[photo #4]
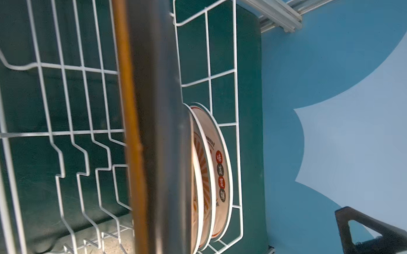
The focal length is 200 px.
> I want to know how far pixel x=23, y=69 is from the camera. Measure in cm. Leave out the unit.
21.0
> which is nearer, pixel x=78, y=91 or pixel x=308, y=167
pixel x=78, y=91
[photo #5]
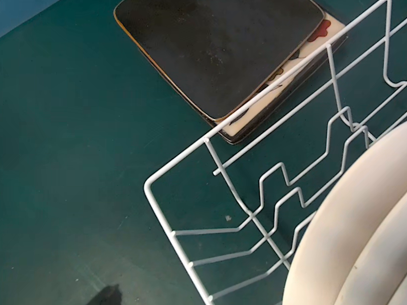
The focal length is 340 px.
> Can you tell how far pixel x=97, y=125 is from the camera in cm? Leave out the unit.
49.2
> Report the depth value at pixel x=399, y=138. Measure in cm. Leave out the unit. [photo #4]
52.9
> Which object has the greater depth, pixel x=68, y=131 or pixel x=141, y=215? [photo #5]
pixel x=68, y=131
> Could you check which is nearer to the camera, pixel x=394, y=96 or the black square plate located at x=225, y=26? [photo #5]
pixel x=394, y=96
